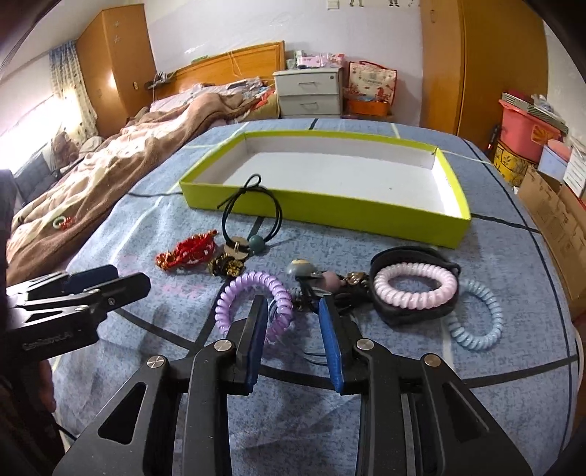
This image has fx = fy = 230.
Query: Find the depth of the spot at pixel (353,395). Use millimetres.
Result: 97 millimetres
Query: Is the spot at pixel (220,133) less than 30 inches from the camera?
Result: Yes
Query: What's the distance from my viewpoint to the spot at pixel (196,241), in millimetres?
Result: 175 millimetres
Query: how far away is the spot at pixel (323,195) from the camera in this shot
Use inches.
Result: 6.5 inches
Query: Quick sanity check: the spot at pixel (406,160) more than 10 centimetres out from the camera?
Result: Yes
